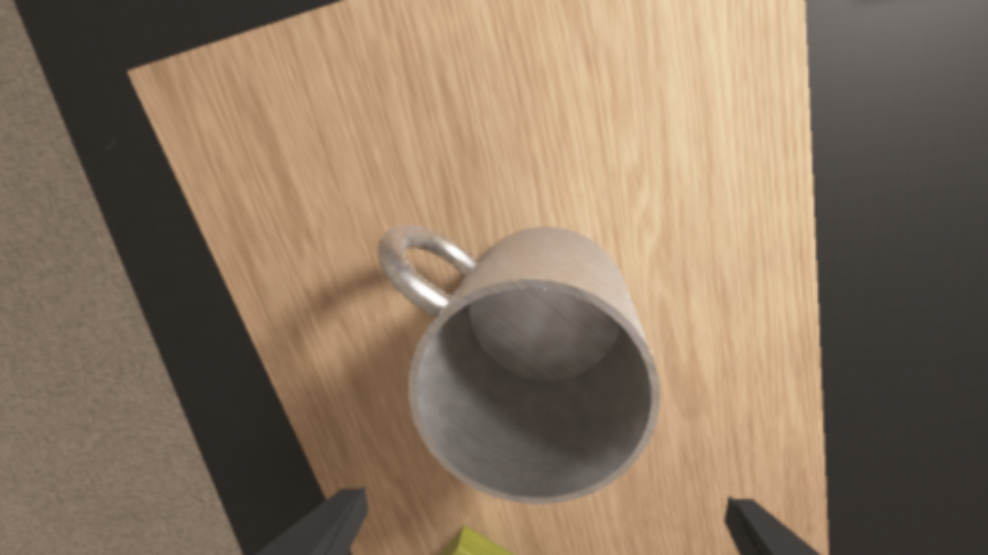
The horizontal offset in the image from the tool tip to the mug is one centimetre left.
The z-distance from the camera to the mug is twenty-nine centimetres.
